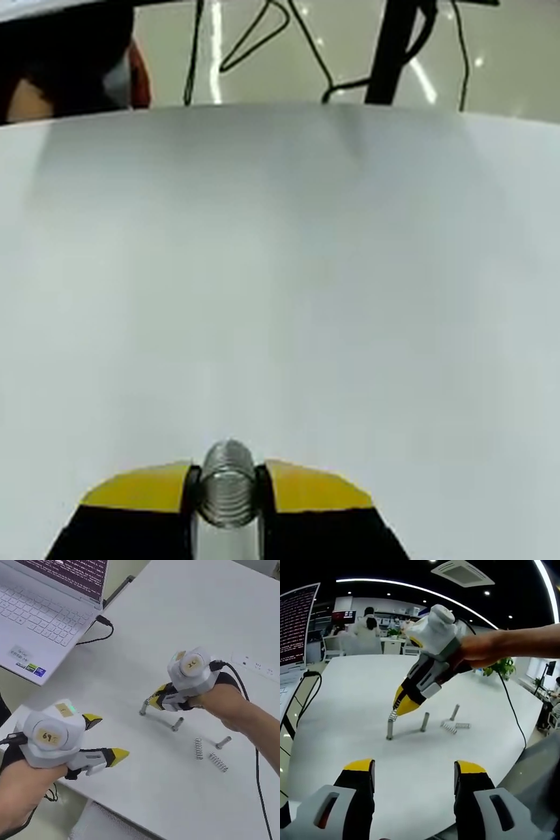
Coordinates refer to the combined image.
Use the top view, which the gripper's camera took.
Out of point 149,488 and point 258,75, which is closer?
point 149,488

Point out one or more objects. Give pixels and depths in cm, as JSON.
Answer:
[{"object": "small spring", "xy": [225, 481], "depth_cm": 11.3}]

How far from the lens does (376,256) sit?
0.272m

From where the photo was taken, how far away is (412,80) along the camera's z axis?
1804 mm

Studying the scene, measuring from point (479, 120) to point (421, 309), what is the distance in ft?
0.714

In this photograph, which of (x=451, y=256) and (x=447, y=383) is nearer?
(x=447, y=383)

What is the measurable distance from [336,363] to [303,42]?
199.6 cm

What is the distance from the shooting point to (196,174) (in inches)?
11.56

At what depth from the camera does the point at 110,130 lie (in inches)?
12.34

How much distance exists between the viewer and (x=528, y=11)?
2.678 metres

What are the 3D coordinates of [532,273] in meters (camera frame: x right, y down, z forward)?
(0.175, -0.003, 0.279)

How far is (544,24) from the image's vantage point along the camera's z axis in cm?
257.5

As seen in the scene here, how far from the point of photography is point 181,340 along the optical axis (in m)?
0.230

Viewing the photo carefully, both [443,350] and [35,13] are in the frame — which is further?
[443,350]

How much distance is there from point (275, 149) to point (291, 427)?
0.194 metres

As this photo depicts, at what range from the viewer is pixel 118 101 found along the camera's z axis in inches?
27.57

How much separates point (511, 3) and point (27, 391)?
3862mm

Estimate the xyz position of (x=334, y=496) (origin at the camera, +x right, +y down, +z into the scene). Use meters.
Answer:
(0.013, 0.047, 0.091)
